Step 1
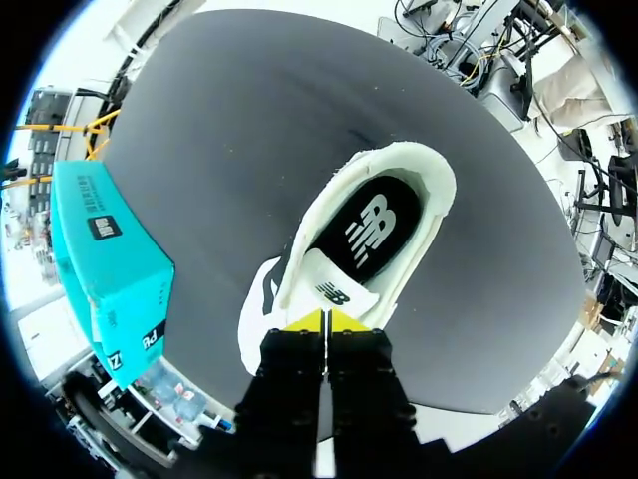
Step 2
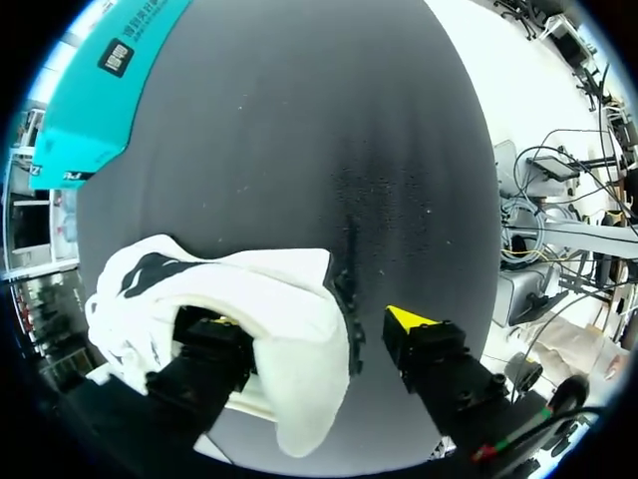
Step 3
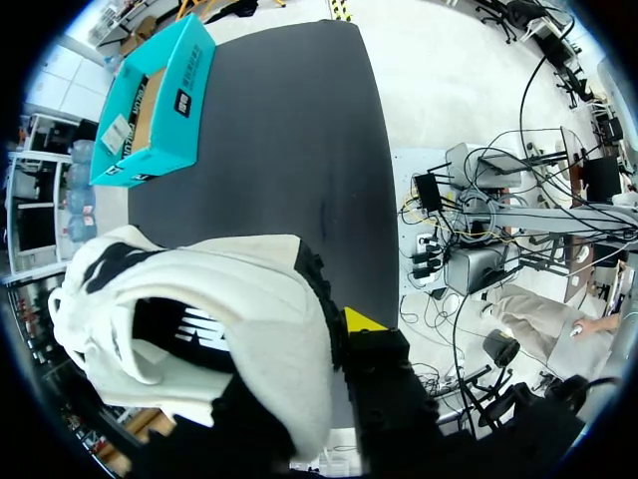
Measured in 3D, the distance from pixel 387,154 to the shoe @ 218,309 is 39.9 cm.
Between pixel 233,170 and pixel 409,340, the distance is 141.5 cm.
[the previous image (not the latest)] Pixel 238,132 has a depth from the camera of 15.2 cm.
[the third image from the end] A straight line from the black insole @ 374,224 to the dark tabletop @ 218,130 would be 21.4 cm long.
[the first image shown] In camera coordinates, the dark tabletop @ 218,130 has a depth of 21.3 cm.
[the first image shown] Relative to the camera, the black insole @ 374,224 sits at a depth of 16.1 cm.
